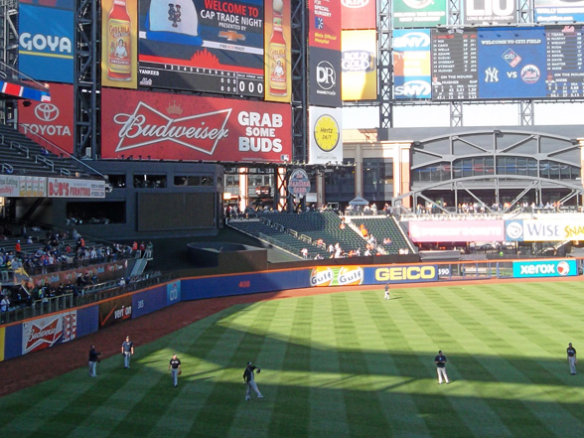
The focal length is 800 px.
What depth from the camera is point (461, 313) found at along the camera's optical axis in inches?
1466

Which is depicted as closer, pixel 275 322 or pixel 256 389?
pixel 256 389

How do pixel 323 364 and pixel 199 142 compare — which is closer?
pixel 323 364

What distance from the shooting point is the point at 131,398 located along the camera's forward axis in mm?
23696

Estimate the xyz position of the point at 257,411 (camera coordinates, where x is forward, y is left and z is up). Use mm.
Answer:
(21894, 818, -4982)

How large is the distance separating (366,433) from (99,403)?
25.8ft

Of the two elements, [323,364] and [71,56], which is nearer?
[323,364]

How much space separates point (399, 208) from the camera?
212ft

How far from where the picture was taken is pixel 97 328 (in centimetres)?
3451

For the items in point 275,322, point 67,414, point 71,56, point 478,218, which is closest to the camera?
point 67,414

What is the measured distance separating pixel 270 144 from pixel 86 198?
14216mm

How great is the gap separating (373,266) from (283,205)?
1180cm

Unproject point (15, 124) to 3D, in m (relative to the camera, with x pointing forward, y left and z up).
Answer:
(44.18, 14.47, 5.13)

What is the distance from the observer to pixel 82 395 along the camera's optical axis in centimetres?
2412

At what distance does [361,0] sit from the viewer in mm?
64934

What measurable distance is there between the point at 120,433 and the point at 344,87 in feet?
160

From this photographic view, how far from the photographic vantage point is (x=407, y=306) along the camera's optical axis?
1579 inches

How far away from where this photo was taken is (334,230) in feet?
186

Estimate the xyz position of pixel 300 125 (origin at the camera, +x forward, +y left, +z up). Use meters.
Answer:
(54.25, -0.61, 6.38)

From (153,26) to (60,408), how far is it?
95.6ft

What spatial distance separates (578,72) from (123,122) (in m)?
36.0

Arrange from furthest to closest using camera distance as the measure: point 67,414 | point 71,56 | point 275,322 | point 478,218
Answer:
point 478,218, point 71,56, point 275,322, point 67,414

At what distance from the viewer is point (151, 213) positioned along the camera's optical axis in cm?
4764
